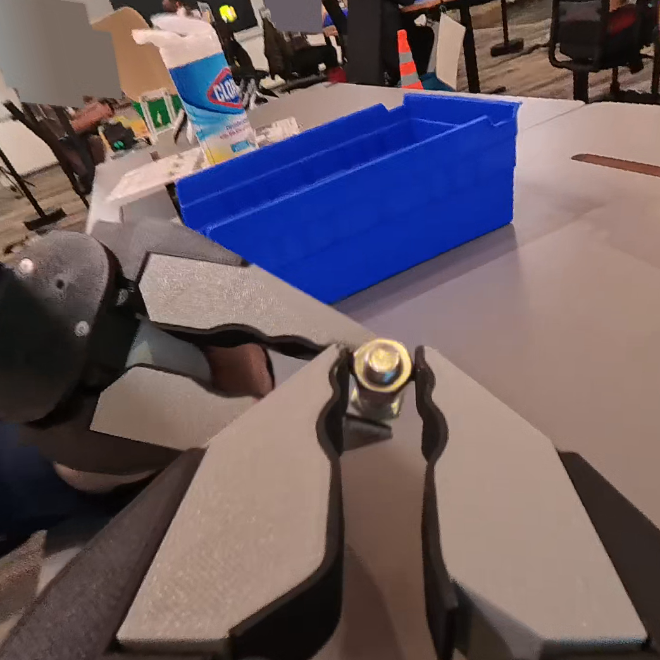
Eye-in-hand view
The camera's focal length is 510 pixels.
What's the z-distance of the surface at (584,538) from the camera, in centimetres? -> 7
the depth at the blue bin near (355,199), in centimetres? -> 42
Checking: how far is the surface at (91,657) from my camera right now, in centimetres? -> 6
